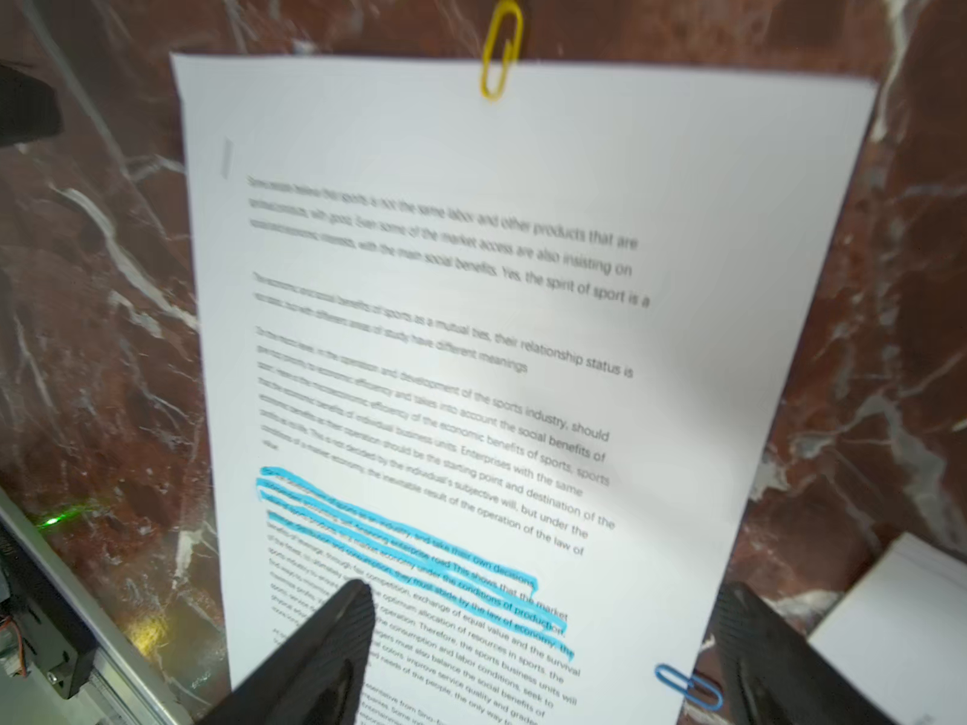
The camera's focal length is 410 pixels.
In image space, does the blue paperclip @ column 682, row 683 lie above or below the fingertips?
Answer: Below
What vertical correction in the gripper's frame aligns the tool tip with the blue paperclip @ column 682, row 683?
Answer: Down 55 mm
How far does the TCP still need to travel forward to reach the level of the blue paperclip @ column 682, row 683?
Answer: 12 mm
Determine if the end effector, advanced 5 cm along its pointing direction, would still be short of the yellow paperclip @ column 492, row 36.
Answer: Yes
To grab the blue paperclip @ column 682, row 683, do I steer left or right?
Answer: Right
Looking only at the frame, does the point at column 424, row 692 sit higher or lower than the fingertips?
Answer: Lower
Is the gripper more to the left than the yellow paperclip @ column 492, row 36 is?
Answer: No
